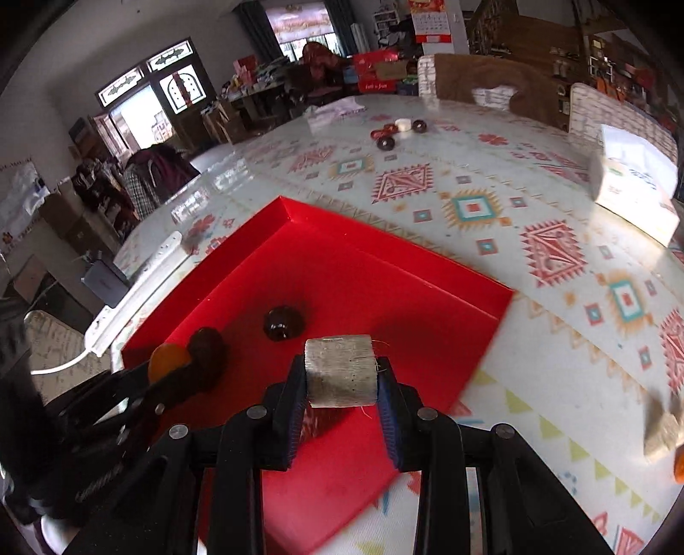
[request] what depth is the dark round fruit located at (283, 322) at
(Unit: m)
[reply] The depth is 0.176 m.
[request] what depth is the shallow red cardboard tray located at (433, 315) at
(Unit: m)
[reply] The depth is 0.171 m.
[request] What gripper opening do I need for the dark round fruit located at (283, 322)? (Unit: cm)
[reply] Around 2.9 cm, I'd say.
